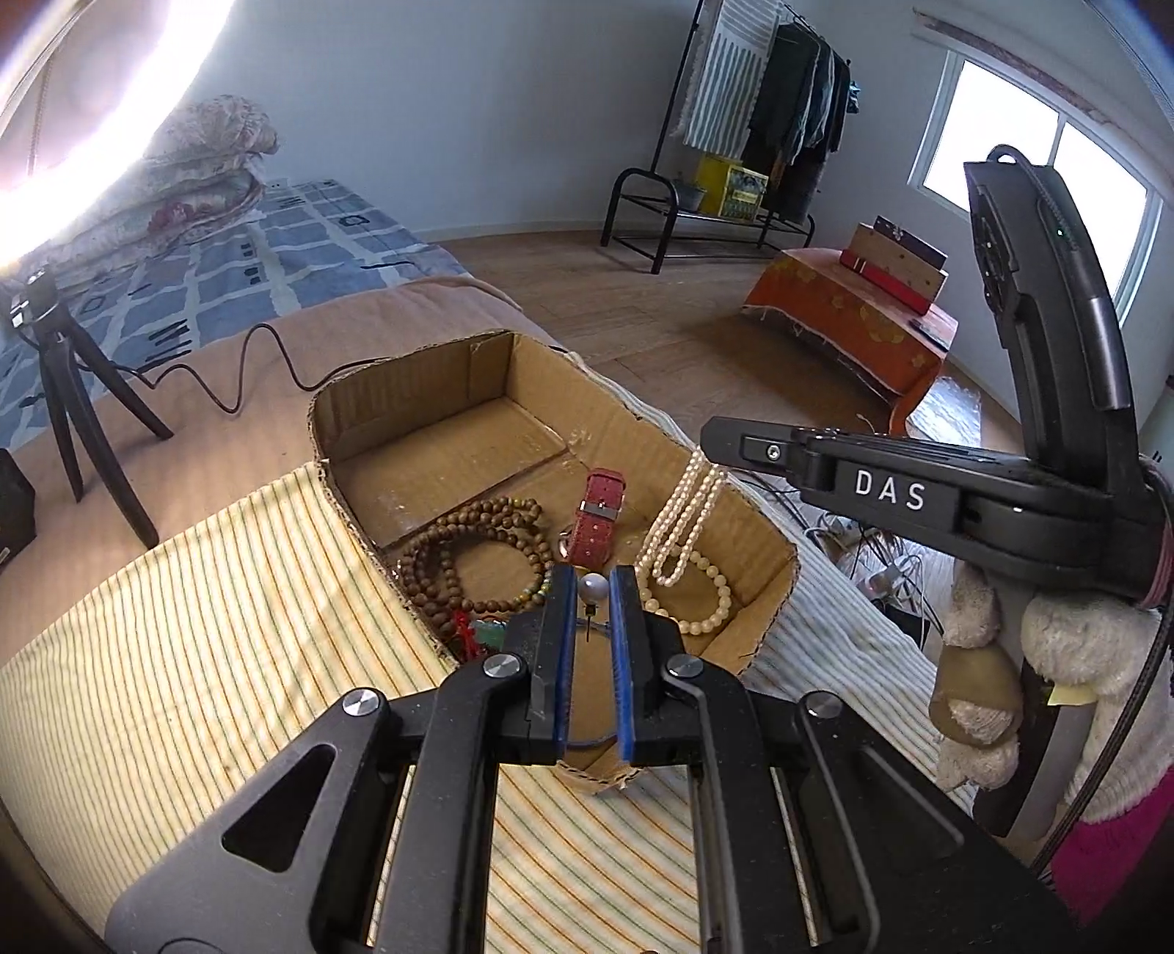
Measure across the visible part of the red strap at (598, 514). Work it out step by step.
True size ≈ 5.3 cm
Edges: (581, 567), (613, 471)
Size in the image = √((613 - 581)² + (567 - 471)²) = 101 px
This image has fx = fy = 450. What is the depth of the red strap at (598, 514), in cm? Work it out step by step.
Depth = focal length × true size / size in the image = 450 × 5.3 / 101 = 23.6 cm
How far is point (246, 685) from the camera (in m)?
0.161
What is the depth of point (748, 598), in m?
0.260
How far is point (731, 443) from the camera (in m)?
0.166
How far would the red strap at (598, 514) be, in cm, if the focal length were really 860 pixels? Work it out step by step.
Depth = focal length × true size / size in the image = 860 × 5.3 / 101 = 45.1 cm
